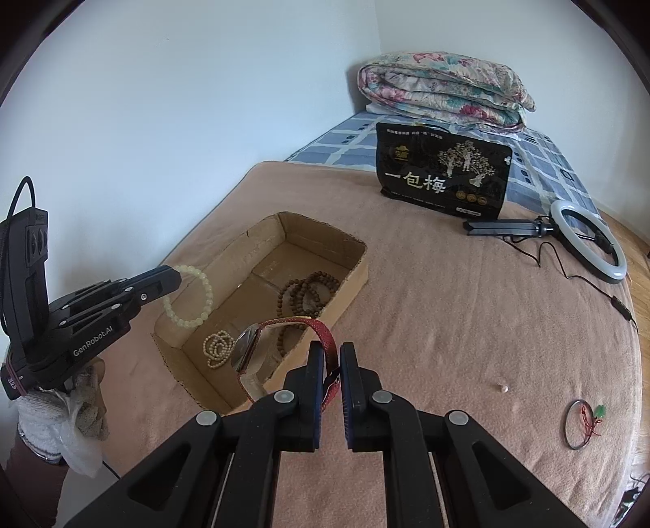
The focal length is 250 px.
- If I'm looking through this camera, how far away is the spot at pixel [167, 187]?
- 41 cm
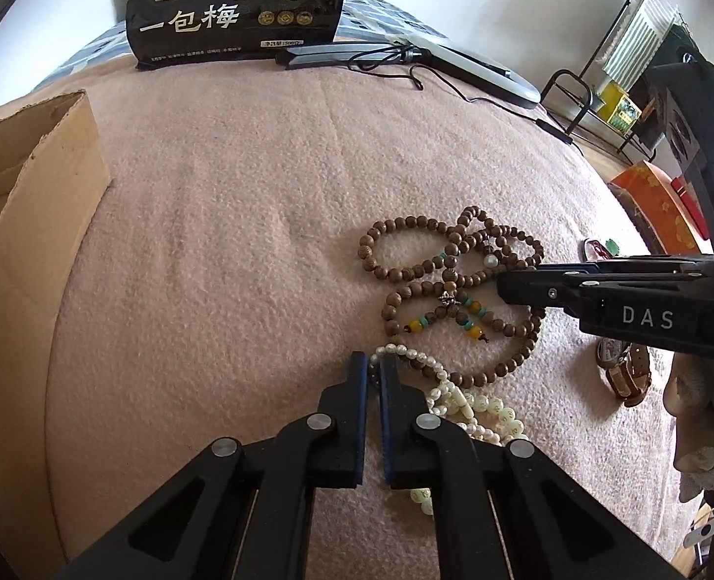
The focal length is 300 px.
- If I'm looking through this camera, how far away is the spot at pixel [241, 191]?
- 15 cm
